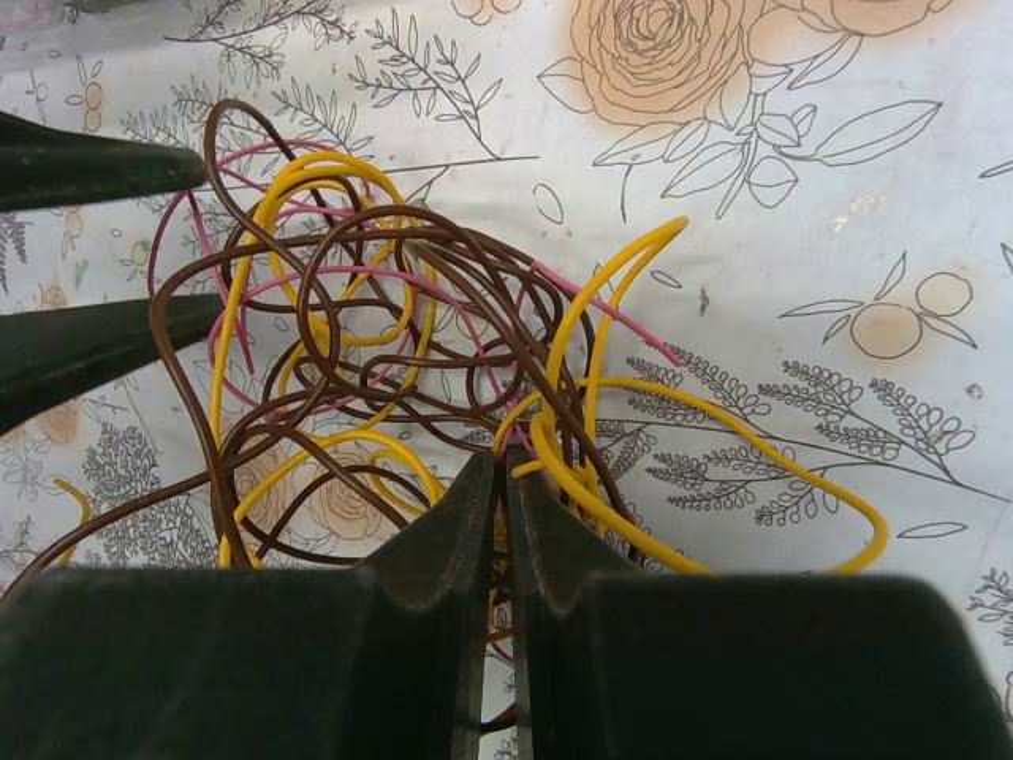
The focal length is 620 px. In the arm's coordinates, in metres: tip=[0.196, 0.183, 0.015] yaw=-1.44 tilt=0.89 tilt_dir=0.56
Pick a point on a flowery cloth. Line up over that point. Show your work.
Flowery cloth: at (828, 138)
Going straight down, the gripper lands at: (511, 462)
Error right in the picture ≈ 0.068 m
Error up in the picture ≈ 0.069 m
Picture right, in the arm's axes = (cos(yaw), sin(yaw)) = (cos(-1.44), sin(-1.44)) = (0.130, -0.991)
Picture up, in the arm's axes = (-sin(yaw), cos(yaw)) = (0.991, 0.130)
Move = error right × picture right + error up × picture up = 0.068 × (0.130, -0.991) + 0.069 × (0.991, 0.130) = (0.077, -0.058) m
New position = tip + move = (0.196, 0.183) + (0.077, -0.058) = (0.273, 0.125) m
Length of the move = √(0.077² + (-0.058)²) = 0.096 m
Lined up before moving (within 0.02 m)? 0.096 ≥ 0.02, so no
